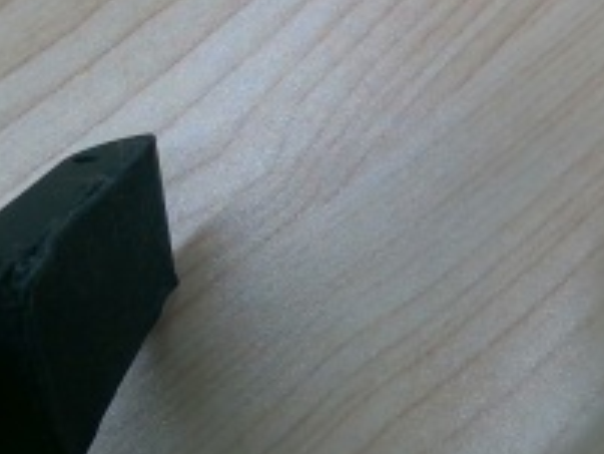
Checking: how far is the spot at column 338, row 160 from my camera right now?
Roughly 10.8 cm.
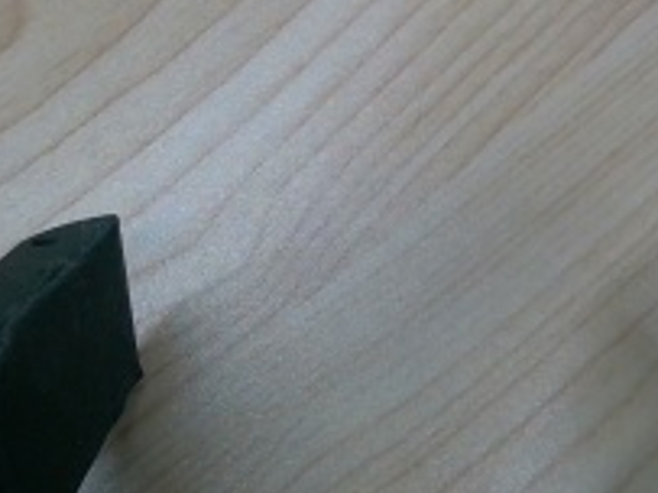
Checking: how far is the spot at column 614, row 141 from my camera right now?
Roughly 11.6 cm.
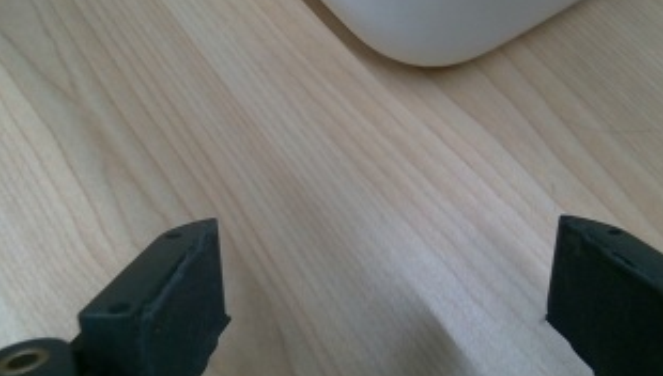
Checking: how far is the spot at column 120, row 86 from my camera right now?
Roughly 13.6 cm.
